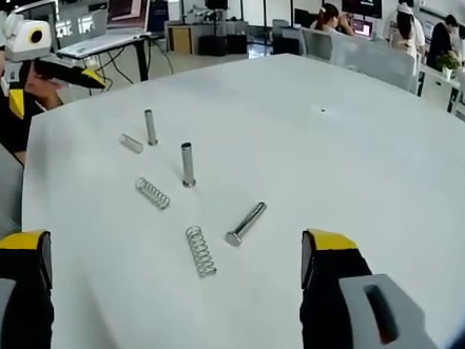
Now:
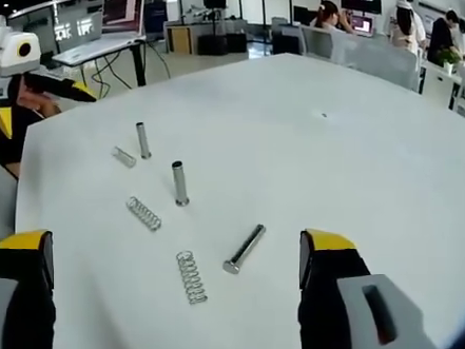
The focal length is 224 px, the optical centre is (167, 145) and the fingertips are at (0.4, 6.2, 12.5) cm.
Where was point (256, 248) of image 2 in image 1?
[257, 222]
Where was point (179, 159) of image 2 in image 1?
[188, 141]
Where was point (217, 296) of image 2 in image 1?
[222, 273]
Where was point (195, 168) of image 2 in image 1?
[201, 154]
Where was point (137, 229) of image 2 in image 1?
[146, 208]
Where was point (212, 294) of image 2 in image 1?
[219, 268]
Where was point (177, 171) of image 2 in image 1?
[186, 152]
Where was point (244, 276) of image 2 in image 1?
[245, 253]
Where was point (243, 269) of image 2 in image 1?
[244, 242]
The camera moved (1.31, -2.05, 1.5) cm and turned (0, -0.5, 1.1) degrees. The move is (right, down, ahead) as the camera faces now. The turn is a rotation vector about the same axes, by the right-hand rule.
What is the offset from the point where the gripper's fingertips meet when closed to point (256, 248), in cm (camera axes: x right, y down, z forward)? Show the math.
Same point in image 1: (257, 222)
Lens distortion: too large to triangulate
Depth ≈ 19.4 cm
Right of the camera ≈ 8.8 cm
Down from the camera ≈ 10.3 cm
From the fingertips = (right, down, depth) − fingertips = (8.8, 10.3, 19.4) − (0.4, 6.2, 12.5) = (8.4, 4.1, 6.9) cm
Would closing now pinch that exact spot? no
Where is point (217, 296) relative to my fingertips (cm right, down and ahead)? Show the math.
Same point in image 1: (222, 273)
Lens distortion: too large to triangulate
Depth ≈ 15.7 cm
Right of the camera ≈ 4.3 cm
Down from the camera ≈ 13.1 cm
From the fingertips = (right, down, depth) − fingertips = (4.3, 13.1, 15.7) − (0.4, 6.2, 12.5) = (3.9, 6.9, 3.2) cm
Would closing now pinch that exact spot? no
